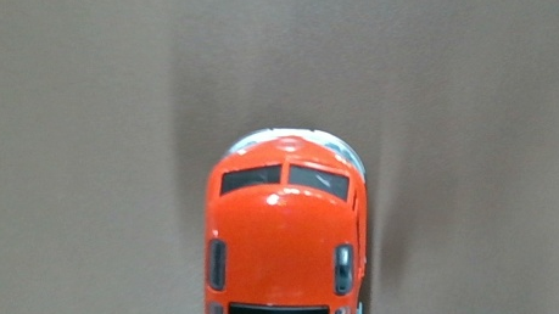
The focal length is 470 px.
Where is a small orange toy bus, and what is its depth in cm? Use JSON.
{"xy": [288, 197], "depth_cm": 12.6}
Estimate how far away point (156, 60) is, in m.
0.166
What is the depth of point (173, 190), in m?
0.174
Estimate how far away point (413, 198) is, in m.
0.173
